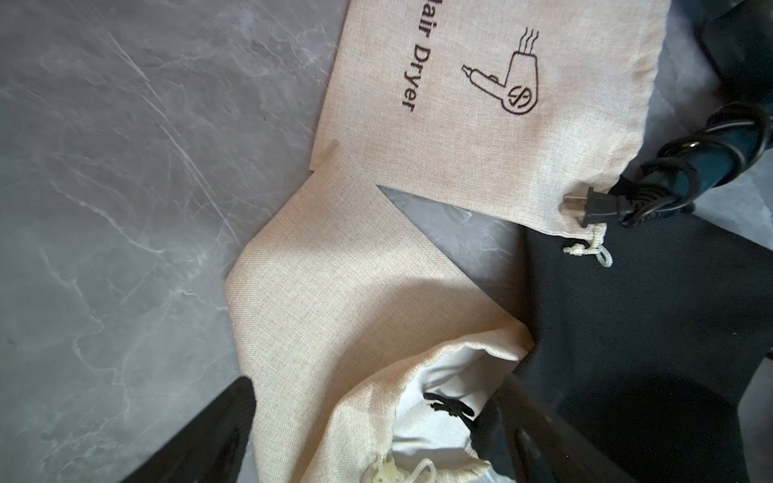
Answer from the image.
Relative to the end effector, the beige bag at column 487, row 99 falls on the right.
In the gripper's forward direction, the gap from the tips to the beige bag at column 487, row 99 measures 7 inches.
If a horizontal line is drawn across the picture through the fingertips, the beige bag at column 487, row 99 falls above it.
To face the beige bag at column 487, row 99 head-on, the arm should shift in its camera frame up.
